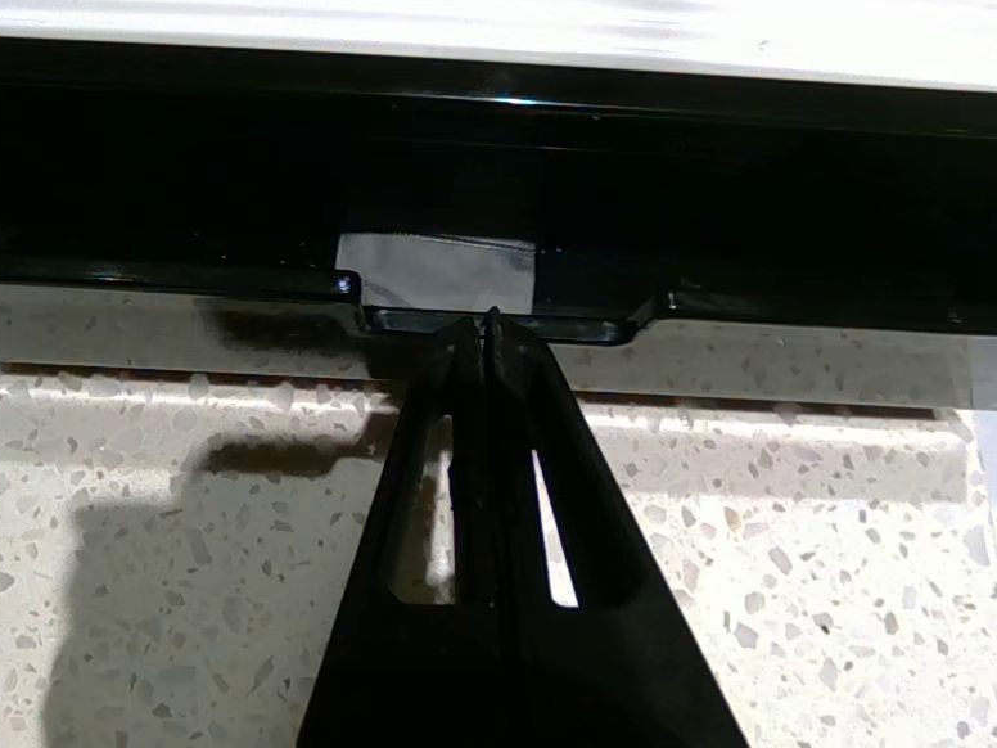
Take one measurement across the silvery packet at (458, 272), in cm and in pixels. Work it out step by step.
Real size ≈ 3.7 cm
Endpoints: (341, 268), (534, 276)
Apparent size = √((534 − 341)² + (276 − 268)²) = 193 px
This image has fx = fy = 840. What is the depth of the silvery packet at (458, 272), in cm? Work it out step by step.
Depth = focal length × real size / apparent size = 840 × 3.7 / 193 = 16.1 cm
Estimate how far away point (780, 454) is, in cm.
17.3
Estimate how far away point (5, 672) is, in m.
0.155
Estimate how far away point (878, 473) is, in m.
0.172
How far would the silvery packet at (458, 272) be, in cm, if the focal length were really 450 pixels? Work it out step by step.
Depth = focal length × real size / apparent size = 450 × 3.7 / 193 = 8.6 cm
